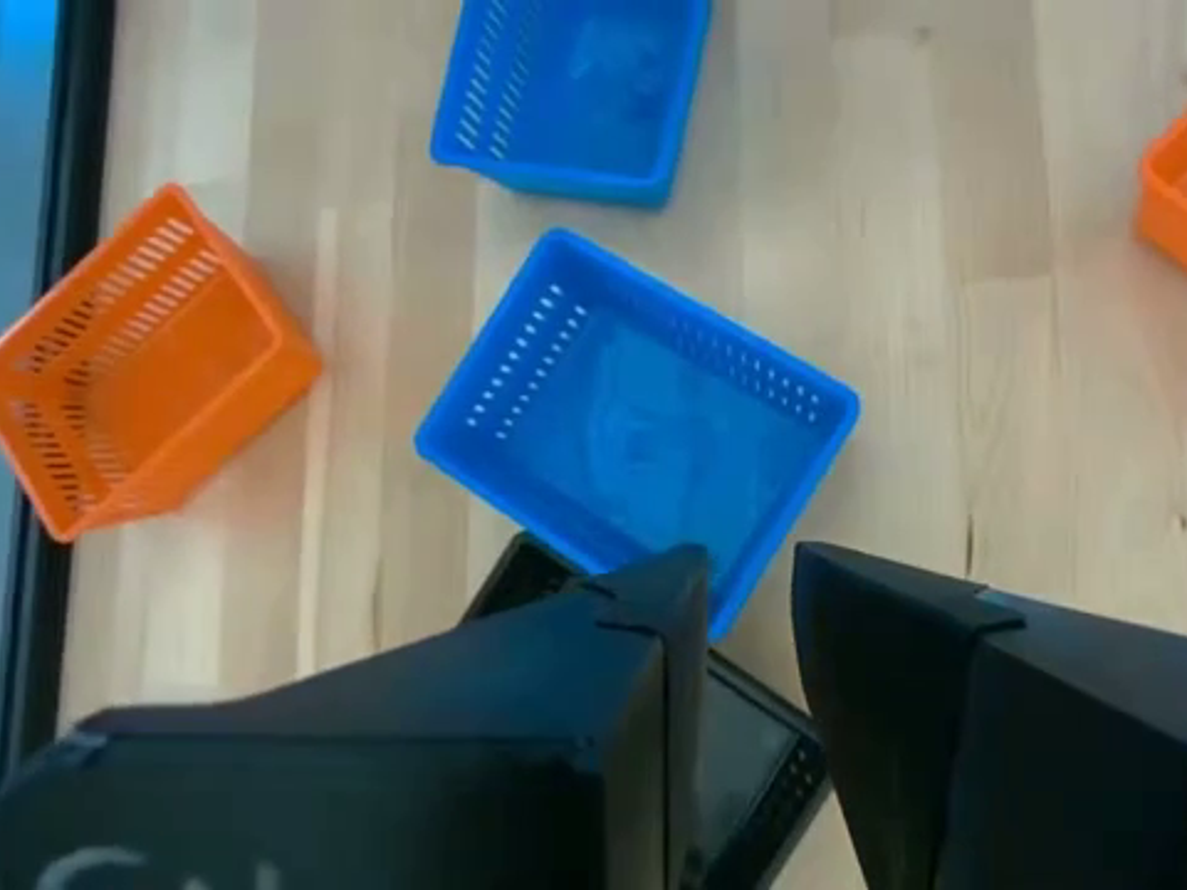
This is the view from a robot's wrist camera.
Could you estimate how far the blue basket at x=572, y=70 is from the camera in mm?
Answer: about 421 mm
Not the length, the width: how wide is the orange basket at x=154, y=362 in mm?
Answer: about 160 mm
